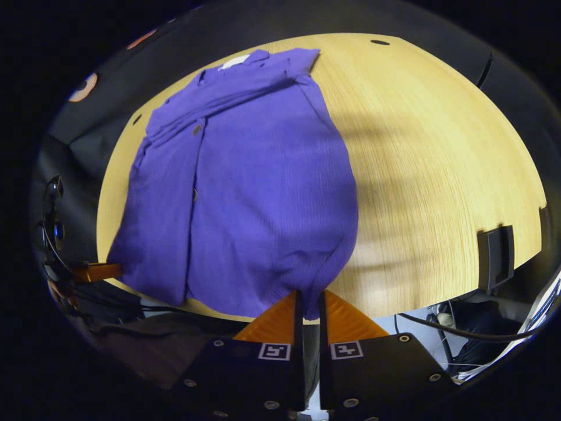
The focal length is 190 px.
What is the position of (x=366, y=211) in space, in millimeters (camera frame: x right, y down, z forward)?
(74, 1, 152)

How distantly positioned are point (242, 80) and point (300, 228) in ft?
0.906

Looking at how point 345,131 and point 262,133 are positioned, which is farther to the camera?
point 262,133

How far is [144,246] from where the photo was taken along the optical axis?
23.1cm

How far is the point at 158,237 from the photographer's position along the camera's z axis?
0.225 metres

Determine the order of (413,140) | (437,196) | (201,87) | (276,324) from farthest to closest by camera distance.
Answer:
(201,87), (413,140), (437,196), (276,324)

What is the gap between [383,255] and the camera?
0.137 meters

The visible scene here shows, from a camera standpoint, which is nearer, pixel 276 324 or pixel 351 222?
pixel 276 324

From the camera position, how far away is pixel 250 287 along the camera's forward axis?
169 mm

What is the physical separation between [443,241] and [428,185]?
62 millimetres

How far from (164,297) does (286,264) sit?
19.2 centimetres

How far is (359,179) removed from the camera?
6.32 inches

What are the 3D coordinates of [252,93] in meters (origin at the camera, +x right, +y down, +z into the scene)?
(-0.048, -0.196, 0.226)

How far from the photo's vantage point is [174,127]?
273mm

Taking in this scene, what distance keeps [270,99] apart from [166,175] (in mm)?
200

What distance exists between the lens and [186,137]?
25.9 cm

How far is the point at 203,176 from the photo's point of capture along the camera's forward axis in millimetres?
222

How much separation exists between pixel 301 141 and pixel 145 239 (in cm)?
27.3

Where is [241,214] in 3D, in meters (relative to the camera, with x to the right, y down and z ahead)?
(-0.040, 0.005, 0.190)

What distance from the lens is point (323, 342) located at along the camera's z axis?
7.0 centimetres

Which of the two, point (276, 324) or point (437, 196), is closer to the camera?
point (276, 324)

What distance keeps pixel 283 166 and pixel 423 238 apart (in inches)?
6.19

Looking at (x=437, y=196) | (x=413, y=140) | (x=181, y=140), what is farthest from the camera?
(x=181, y=140)
